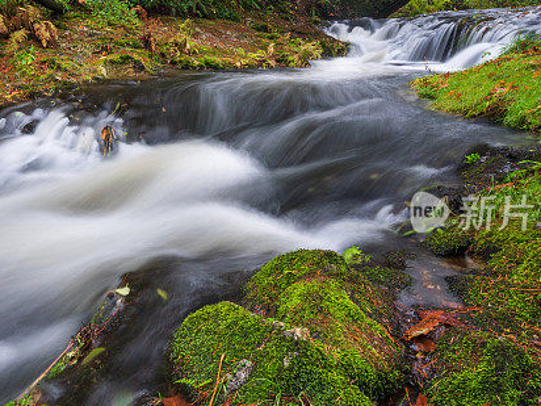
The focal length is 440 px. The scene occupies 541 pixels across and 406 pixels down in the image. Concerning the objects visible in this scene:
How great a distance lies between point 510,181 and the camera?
3647 mm

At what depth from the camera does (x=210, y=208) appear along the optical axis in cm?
465

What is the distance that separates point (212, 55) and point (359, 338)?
8051 millimetres

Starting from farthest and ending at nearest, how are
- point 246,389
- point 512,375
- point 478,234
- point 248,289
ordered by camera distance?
point 478,234, point 248,289, point 512,375, point 246,389

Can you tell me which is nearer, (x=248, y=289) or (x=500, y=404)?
(x=500, y=404)

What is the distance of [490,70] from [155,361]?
6.60m

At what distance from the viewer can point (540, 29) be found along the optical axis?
11144 millimetres

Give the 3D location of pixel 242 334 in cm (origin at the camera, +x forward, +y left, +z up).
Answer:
(193, 14, -57)

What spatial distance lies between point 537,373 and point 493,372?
0.51 ft

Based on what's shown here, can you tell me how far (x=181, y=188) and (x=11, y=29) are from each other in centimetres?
433

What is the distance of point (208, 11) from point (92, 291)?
9.92m

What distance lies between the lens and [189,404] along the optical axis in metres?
1.72

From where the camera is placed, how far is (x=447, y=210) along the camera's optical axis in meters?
3.57

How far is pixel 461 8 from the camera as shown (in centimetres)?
2375

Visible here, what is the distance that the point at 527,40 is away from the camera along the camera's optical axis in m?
8.41

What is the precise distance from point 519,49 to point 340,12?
38.6ft

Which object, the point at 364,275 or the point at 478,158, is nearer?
the point at 364,275

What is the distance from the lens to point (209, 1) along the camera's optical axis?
1133cm

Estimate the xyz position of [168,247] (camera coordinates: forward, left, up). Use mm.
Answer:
(3753, 904, -391)

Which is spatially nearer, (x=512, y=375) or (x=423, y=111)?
(x=512, y=375)

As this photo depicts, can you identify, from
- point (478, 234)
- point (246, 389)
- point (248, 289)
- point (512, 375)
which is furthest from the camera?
point (478, 234)

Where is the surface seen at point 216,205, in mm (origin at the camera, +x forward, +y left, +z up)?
(4718, 616, -32)

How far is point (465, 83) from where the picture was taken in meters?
6.95
